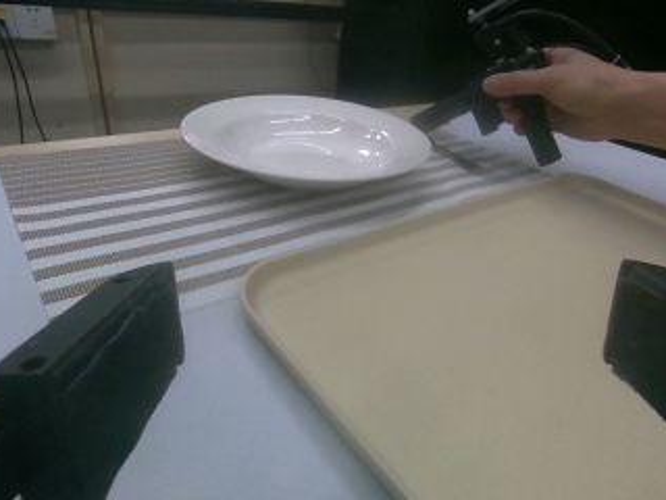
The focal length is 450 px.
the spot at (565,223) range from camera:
36.0 cm
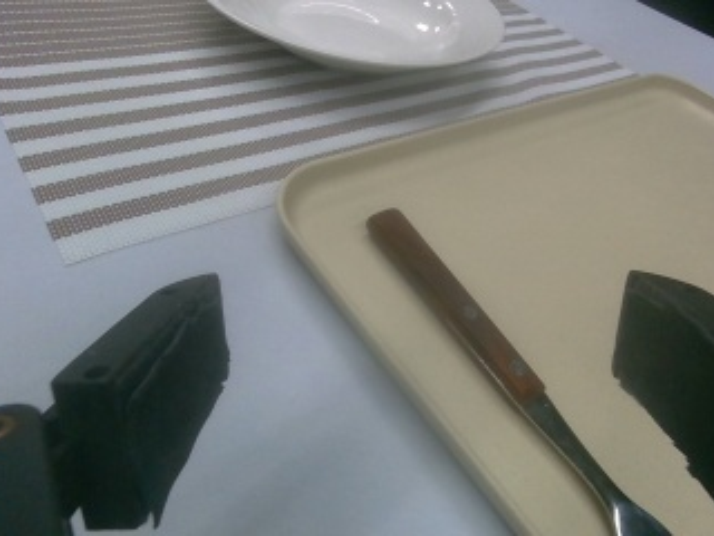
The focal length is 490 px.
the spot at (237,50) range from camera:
31.6 cm
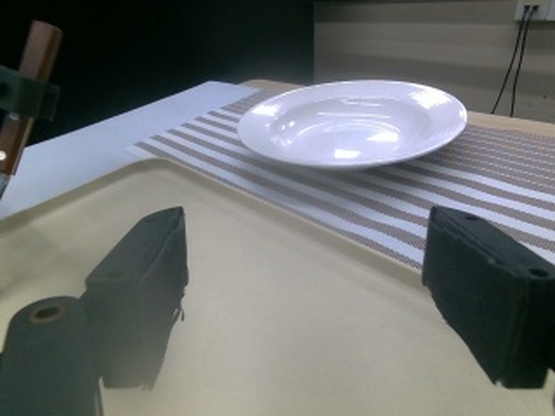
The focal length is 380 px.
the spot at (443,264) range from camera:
8.9 cm
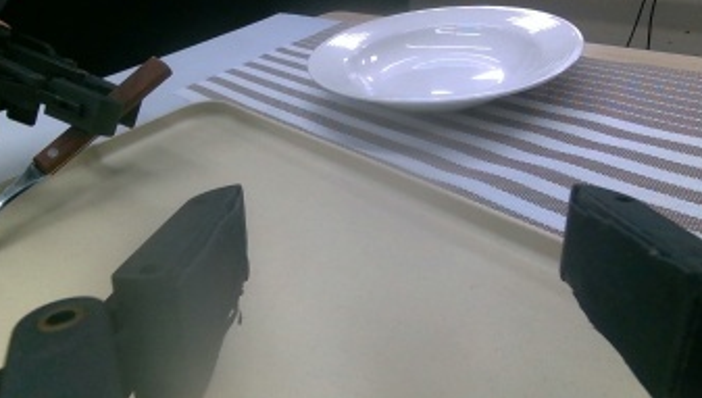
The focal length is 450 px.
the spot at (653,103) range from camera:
30.1 cm
